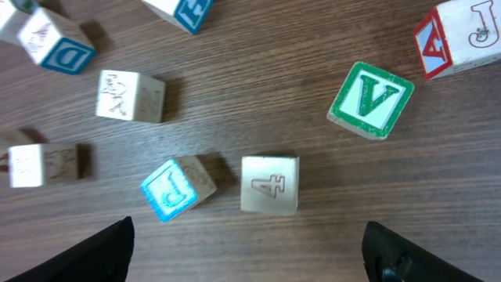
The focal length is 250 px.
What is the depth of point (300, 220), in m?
0.162
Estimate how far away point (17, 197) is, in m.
0.227
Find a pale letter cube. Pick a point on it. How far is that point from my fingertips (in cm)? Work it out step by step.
Where the fingertips would meet: at (247, 234), depth ≈ 9.5 cm
Pale letter cube: at (131, 92), depth ≈ 16.0 cm
Forward = object depth − fingertip depth = 16.0 − 9.5 = 6.5 cm
Right of the fingertips ≈ -7.4 cm
Down from the fingertips ≈ -6.5 cm
Total distance = √(forward² + right² + down²) = √(6.5² + (-7.4)² + (-6.5)²) = 11.8 cm
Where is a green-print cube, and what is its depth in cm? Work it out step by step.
Location: (373, 97)
Opposite edges: (341, 87), (399, 115)
Apparent size = √((399 − 341)² + (115 − 87)²) = 64 px
Real size ≈ 3.0 cm
Depth = focal length × real size / apparent size = 250 × 3.0 / 64 = 11.7 cm
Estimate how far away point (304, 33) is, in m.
0.162
